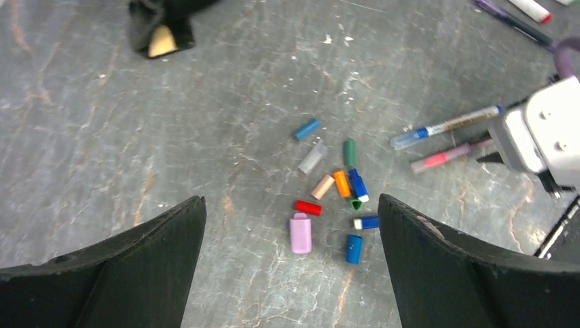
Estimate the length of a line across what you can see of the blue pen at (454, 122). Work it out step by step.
Physical size ≈ 13.2 cm
Opposite edges: (392, 145), (499, 106)
Apparent size = √((499 - 392)² + (145 - 106)²) = 114 px
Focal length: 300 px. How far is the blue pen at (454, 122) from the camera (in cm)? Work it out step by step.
Distance = focal length · physical size / apparent size = 300 · 13.2 / 114 = 34.7 cm
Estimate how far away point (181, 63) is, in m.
0.355
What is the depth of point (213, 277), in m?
0.353
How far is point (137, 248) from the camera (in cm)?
8.4
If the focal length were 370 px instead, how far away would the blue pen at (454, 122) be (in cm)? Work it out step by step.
Distance = focal length · physical size / apparent size = 370 · 13.2 / 114 = 42.8 cm
